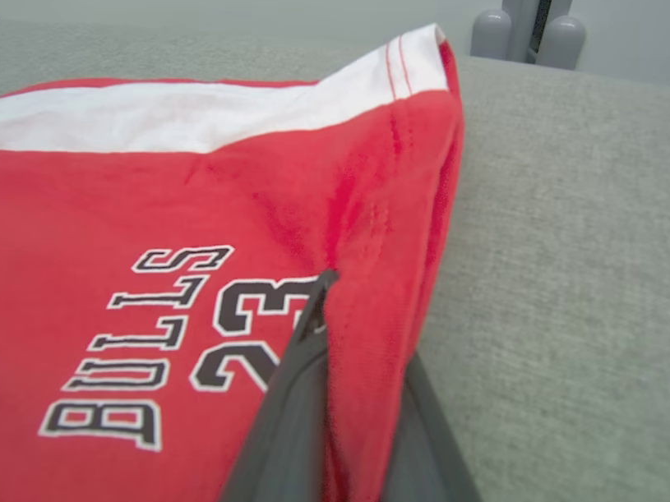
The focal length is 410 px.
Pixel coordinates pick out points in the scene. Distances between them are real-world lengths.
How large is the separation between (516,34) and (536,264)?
1.199 ft

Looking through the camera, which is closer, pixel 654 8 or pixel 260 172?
pixel 260 172

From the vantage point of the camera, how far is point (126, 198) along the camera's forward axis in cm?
16.2

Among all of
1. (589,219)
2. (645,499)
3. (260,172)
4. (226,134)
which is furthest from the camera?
(226,134)

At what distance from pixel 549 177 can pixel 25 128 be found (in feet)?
0.76

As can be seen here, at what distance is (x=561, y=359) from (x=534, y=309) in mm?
16

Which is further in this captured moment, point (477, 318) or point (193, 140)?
point (193, 140)

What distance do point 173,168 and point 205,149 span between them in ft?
0.05

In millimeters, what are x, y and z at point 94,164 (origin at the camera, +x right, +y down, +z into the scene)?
(-103, -37, 176)

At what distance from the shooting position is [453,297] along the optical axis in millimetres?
117

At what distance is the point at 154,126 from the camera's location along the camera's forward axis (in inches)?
7.35

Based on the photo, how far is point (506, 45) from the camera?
40.0 centimetres

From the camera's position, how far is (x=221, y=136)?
0.18 metres

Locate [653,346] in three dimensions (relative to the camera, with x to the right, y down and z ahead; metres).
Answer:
(0.087, 0.026, 0.104)

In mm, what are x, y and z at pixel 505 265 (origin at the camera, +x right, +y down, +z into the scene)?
(53, 5, 122)

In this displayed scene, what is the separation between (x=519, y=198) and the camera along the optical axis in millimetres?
138

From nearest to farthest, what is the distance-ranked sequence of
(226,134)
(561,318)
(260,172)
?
(561,318) → (260,172) → (226,134)

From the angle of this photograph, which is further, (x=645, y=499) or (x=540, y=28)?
(x=540, y=28)

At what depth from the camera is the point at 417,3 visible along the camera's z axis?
403mm

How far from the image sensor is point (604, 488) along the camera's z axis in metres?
0.09

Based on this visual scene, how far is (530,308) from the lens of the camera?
113mm

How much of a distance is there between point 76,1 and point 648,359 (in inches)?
30.00

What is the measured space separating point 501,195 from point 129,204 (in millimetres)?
140
